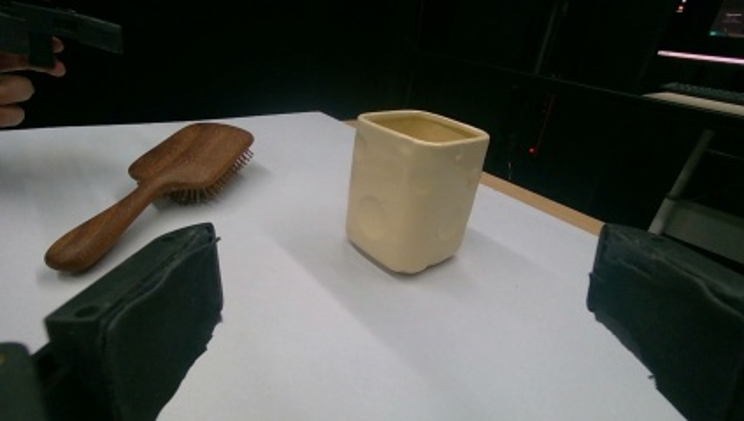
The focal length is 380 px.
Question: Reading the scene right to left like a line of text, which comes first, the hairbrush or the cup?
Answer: The cup

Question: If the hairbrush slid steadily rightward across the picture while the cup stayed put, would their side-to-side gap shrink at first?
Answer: Yes

